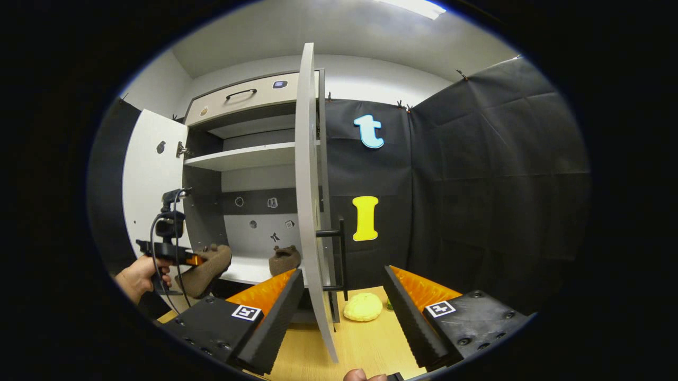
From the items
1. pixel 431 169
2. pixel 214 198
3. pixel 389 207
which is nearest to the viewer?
pixel 214 198

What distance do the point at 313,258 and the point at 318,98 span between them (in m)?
0.471

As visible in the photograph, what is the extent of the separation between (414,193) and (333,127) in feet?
2.522

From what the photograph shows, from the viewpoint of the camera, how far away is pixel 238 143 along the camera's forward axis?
2.157 feet

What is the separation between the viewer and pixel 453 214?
2.551 ft

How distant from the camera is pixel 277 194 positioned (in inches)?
27.69

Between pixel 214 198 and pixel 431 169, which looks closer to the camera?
pixel 214 198

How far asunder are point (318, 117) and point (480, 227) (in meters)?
0.858

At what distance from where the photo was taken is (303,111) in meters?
0.170

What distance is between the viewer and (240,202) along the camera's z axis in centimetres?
68.4

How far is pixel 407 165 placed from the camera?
113.7cm

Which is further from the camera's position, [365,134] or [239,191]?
[365,134]

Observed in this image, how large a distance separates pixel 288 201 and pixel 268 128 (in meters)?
0.371

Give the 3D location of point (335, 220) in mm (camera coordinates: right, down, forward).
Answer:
(-30, 186, 1042)

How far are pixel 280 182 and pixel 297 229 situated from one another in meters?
0.245

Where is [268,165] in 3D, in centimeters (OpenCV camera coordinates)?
(-32.0, -14.6, 70.0)

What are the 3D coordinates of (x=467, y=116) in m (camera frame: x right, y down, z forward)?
(0.665, -0.463, 0.600)

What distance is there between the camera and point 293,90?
16.27 inches

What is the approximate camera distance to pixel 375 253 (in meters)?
1.097

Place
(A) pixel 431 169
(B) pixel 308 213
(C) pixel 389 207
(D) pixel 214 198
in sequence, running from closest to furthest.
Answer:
1. (B) pixel 308 213
2. (D) pixel 214 198
3. (A) pixel 431 169
4. (C) pixel 389 207

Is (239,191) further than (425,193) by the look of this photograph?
No

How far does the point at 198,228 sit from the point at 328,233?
1.959 feet

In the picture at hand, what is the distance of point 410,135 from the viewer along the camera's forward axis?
114.9cm
